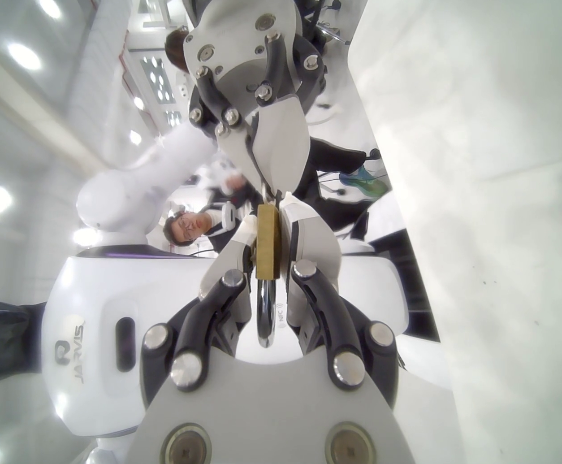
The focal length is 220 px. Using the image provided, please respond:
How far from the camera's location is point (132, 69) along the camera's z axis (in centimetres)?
347.4

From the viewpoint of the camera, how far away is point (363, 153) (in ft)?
3.706

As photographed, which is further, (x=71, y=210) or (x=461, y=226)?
(x=71, y=210)

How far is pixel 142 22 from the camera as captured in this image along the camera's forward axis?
10.611 feet

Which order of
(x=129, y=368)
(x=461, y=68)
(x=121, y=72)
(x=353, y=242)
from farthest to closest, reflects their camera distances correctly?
(x=121, y=72) > (x=353, y=242) > (x=129, y=368) > (x=461, y=68)

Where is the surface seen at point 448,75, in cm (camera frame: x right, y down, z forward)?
(17.9, -16.6, 21.1)

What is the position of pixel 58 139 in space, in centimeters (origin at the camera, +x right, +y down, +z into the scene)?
(-332.3, -136.8, 283.1)

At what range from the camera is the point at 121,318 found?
28.0 cm

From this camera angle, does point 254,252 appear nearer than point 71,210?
Yes

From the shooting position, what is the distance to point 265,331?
0.113m

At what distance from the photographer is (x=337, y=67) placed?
5.154 ft

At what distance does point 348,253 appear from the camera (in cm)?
43.9

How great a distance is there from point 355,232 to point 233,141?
0.870 meters

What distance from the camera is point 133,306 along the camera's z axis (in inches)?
11.44

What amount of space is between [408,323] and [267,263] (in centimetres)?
41.2

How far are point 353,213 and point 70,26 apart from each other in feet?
16.047

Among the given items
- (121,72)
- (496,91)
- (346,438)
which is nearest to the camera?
(346,438)

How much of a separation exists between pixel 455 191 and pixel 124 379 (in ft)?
1.509

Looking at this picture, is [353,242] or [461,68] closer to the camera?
[461,68]

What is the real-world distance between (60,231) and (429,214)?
14.900 feet

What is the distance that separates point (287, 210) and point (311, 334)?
0.182ft

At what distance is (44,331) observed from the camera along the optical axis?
269 mm

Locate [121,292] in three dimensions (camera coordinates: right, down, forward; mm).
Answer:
(-223, 85, 289)
